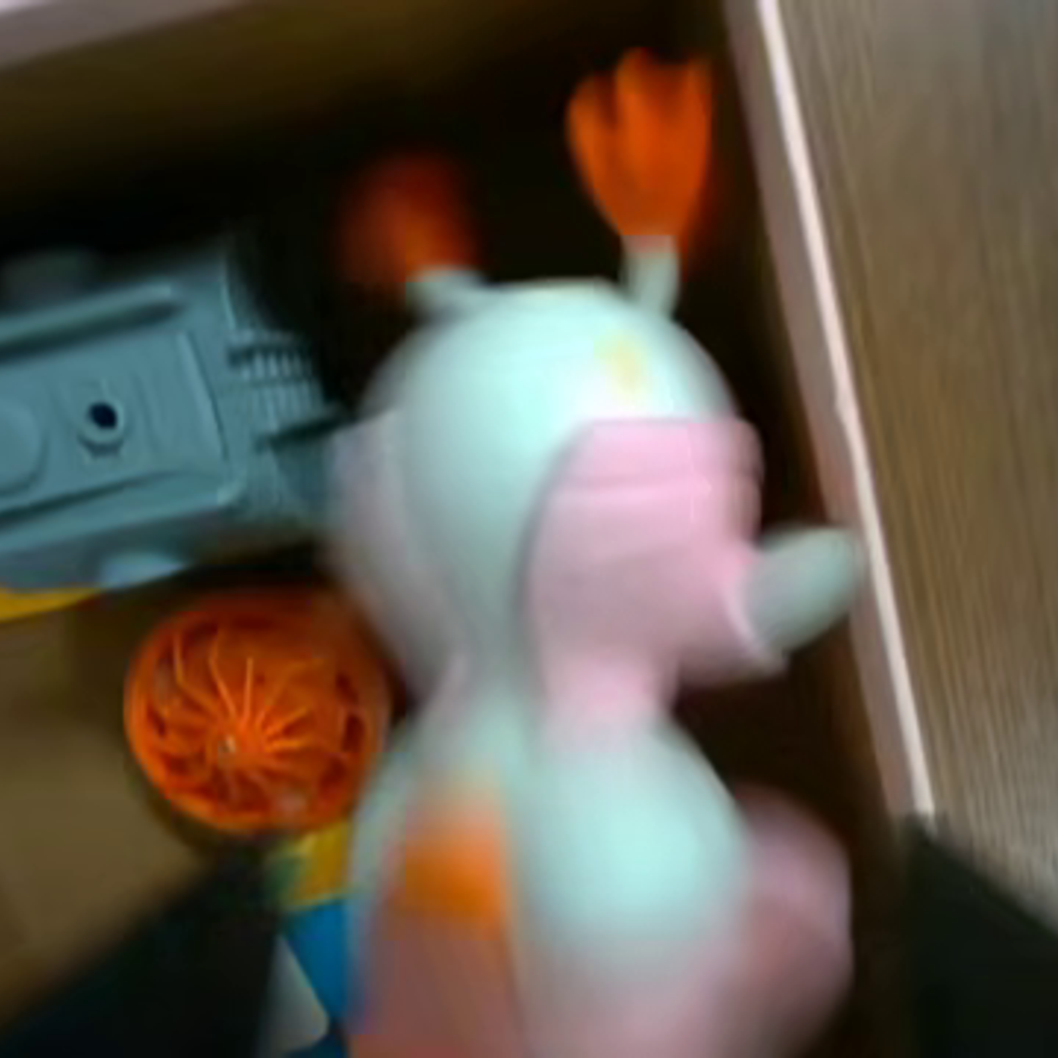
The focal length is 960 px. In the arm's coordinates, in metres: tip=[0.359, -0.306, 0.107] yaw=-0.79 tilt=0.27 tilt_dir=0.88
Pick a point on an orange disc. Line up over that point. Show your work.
Orange disc: at (257, 706)
Going straight down, the gripper lands at: (588, 826)
Error right in the picture ≈ -0.064 m
Error up in the picture ≈ -0.017 m, after correcting for the viewing angle (in raw pixels, the point is above the landing spot)
Picture right, in the arm's axes = (cos(yaw), sin(yaw)) = (cos(-0.79), sin(-0.79)) = (0.704, -0.710)
Picture up, in the arm's axes = (-sin(yaw), cos(yaw)) = (0.710, 0.704)
Move = error right × picture right + error up × picture up = -0.064 × (0.704, -0.710) + (-0.017) × (0.710, 0.704) = (-0.057, 0.033) m
Goal = tip + move = (0.359, -0.306) + (-0.057, 0.033) = (0.302, -0.273) m
Distance to move = √((-0.057)² + 0.033²) = 0.066 m
Lined up before the move (within 0.02 m)? 0.066 ≥ 0.02, so no
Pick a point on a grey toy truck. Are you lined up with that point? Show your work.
Grey toy truck: at (4, 442)
Going straight down, the gripper lands at: (588, 826)
Error right in the picture ≈ -0.079 m
Error up in the picture ≈ 0.039 m
Picture right, in the arm's axes = (cos(yaw), sin(yaw)) = (cos(-0.79), sin(-0.79)) = (0.704, -0.710)
Picture up, in the arm's axes = (-sin(yaw), cos(yaw)) = (0.710, 0.704)
Move = error right × picture right + error up × picture up = -0.079 × (0.704, -0.710) + 0.039 × (0.710, 0.704) = (-0.028, 0.084) m
Goal = tip + move = (0.359, -0.306) + (-0.028, 0.084) = (0.331, -0.222) m
Distance to move = √((-0.028)² + 0.084²) = 0.089 m
Lined up (within 0.02 m)? 0.089 ≥ 0.02, so no
